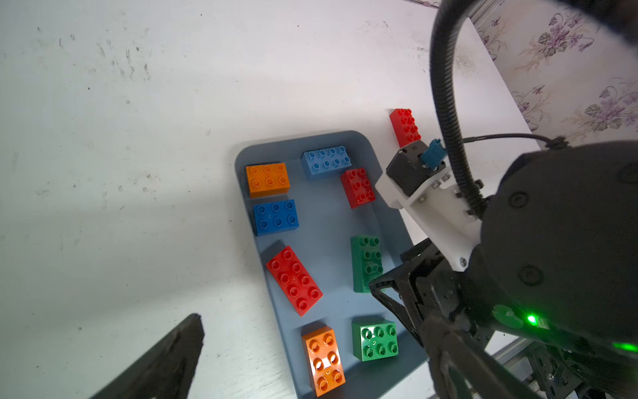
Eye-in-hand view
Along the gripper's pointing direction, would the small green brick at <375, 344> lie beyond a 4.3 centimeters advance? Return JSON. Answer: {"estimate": true}
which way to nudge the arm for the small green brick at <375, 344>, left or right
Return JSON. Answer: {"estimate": "right"}
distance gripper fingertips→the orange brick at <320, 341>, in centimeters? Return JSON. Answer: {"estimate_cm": 16.4}
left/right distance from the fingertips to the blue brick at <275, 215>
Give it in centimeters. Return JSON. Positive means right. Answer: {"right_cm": -4.5}
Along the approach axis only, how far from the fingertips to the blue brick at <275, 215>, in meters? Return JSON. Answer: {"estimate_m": 0.159}
